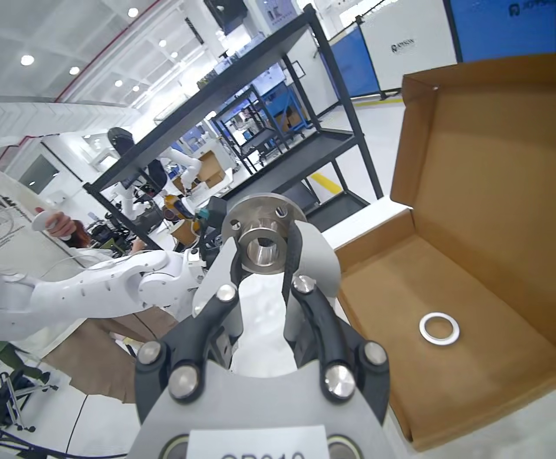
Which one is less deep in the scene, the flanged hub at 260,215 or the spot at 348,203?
The flanged hub at 260,215 is closest.

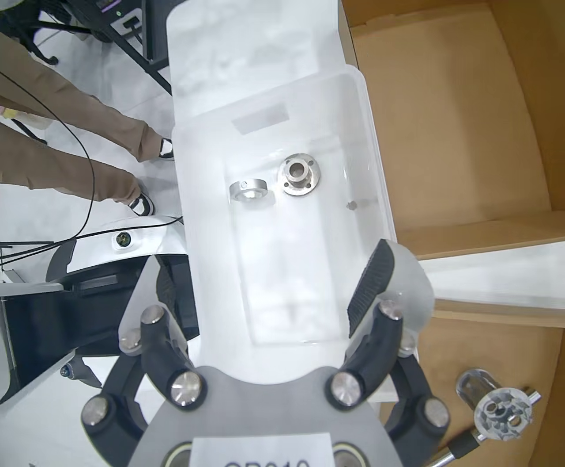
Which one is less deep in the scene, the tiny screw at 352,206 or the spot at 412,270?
The spot at 412,270 is closest.

